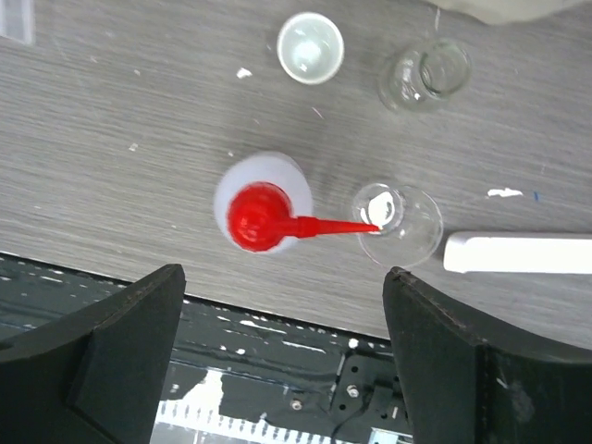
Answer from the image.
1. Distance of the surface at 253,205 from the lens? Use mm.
187 mm
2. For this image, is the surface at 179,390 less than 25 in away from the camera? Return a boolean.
True
